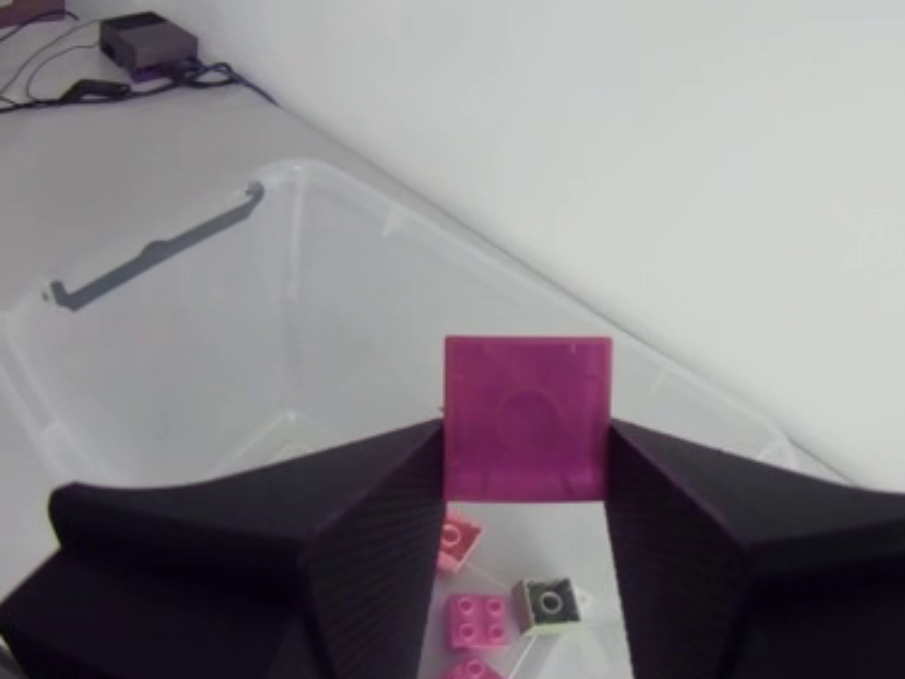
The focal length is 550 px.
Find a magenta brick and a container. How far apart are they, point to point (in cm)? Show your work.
Magenta brick: pixel (530, 417), depth ≈ 9.9 cm
Container: pixel (148, 266), depth ≈ 20.0 cm
Gap in the image plane ≈ 17.5 cm
Depth gap = 20.0 - 9.9 = 10.1 cm
Straight-line distance = √(gap in the image plane² + depth gap²) = √(17.5² + 10.1²) = 20.2 cm
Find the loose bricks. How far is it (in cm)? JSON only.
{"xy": [484, 629], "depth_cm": 25.7}
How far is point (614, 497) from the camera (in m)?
0.091
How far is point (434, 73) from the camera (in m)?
0.554
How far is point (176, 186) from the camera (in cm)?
48.9
